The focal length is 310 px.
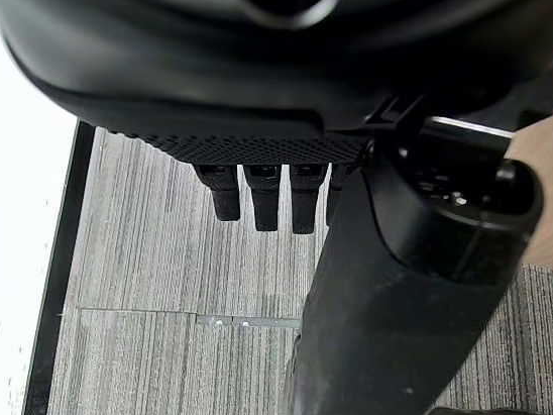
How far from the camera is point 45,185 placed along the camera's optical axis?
689 mm

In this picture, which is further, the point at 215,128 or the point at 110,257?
the point at 110,257

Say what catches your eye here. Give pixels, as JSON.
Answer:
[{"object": "carpet", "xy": [166, 298]}, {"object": "dark strip", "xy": [57, 288]}]

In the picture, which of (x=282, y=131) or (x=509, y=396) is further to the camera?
(x=509, y=396)

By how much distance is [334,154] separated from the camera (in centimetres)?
8.6

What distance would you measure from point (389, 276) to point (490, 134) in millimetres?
33

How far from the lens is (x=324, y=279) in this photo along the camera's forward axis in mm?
76

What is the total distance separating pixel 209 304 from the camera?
1.906 ft

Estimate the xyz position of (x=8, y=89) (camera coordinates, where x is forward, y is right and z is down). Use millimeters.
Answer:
(683, -570, -251)

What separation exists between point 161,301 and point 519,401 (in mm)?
622

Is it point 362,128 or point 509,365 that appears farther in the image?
point 509,365

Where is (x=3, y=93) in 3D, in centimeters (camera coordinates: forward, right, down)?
(67.3, -57.3, -23.9)

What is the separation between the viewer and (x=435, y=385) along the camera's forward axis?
0.070 m

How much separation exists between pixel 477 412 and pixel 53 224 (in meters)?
0.868

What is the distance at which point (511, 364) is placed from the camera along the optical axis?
43.7cm

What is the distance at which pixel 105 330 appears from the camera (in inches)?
24.32

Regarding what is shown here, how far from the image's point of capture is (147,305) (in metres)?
0.611

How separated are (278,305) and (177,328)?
20.2 centimetres
